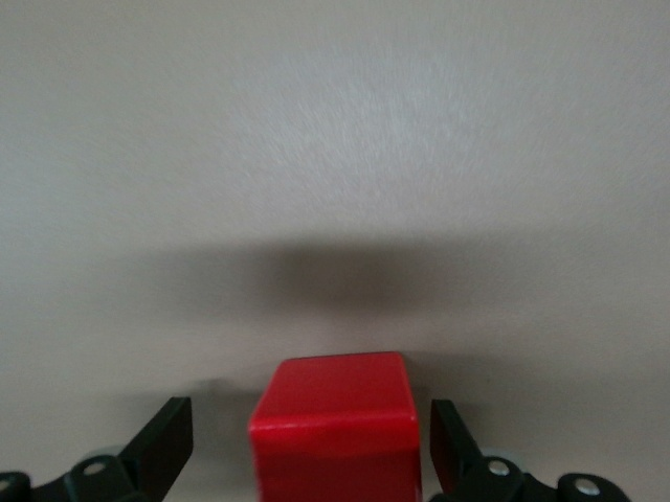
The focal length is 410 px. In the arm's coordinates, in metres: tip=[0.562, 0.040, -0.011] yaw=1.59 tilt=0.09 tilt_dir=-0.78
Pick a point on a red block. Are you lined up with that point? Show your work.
Red block: at (340, 425)
Where the gripper would land: (312, 408)
Offset right in the image ≈ 0.014 m
Offset up in the image ≈ 0.022 m, after correcting for the viewing angle (in raw pixels, the point is below the landing spot)
Image right, in the arm's axes = (cos(yaw), sin(yaw)) = (cos(1.59), sin(1.59)) = (-0.019, 1.000)
Image up, in the arm's axes = (-sin(yaw), cos(yaw)) = (-1.000, -0.019)
Move = offset right × image right + offset up × image up = 0.014 × (-0.019, 1.000) + 0.022 × (-1.000, -0.019) = (-0.022, 0.014) m
Target = tip + move = (0.562, 0.040) + (-0.022, 0.014) = (0.540, 0.054) m
Distance to move = √((-0.022)² + 0.014²) = 0.026 m
Lined up (within 0.02 m)? 0.026 ≥ 0.02, so no
